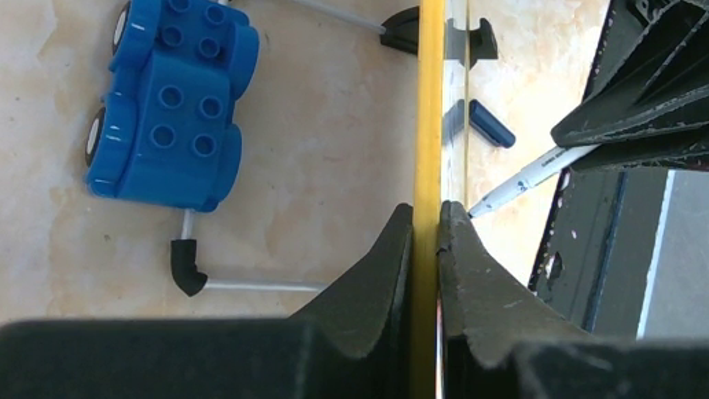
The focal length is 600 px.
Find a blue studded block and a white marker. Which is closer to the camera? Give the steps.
Blue studded block: pixel (164, 139), depth ≈ 23.3 cm
White marker: pixel (561, 157), depth ≈ 25.8 cm
Compare the depths: 23.3 < 25.8
Closer to the camera: blue studded block
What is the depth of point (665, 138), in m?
0.23
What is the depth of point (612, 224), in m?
0.46
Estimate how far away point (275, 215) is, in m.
0.29
